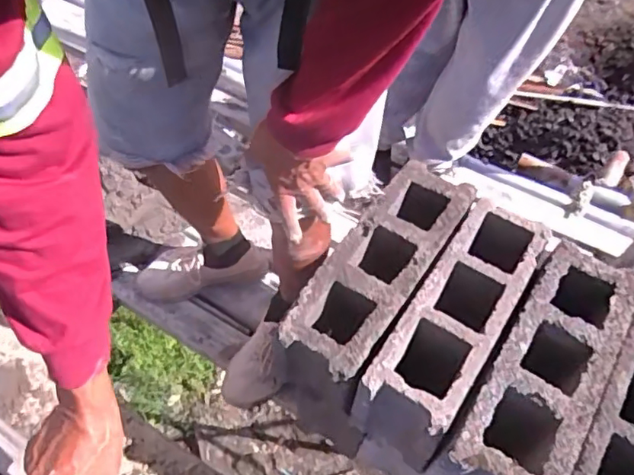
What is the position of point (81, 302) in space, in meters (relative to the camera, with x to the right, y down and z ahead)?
(-0.205, 0.057, 0.469)

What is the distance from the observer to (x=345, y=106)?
0.55 meters

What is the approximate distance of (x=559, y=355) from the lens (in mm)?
823

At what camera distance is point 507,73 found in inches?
42.69

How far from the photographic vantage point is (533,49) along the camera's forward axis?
41.21 inches

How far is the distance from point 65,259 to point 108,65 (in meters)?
0.32

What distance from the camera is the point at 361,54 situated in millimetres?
449

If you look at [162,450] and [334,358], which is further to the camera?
[162,450]

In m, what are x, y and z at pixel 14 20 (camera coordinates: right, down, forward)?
(-0.187, -0.134, 0.329)

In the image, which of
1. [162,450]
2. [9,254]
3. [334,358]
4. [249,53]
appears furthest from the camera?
[162,450]

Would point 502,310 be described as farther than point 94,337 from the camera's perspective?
Yes

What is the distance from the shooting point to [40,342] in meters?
0.47

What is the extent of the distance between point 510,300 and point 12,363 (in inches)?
44.40

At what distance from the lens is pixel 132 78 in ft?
2.24

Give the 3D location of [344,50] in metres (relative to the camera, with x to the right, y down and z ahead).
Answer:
(0.022, -0.152, 0.456)

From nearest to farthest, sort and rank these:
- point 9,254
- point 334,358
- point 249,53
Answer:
point 9,254, point 249,53, point 334,358

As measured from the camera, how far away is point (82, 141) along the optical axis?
43.6 centimetres

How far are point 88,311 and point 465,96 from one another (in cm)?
92.9

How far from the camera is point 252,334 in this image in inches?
48.38

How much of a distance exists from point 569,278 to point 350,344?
15.13 inches

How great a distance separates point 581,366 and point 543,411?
0.314 ft

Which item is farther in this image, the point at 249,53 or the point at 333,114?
the point at 249,53

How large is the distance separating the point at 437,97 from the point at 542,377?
0.66m
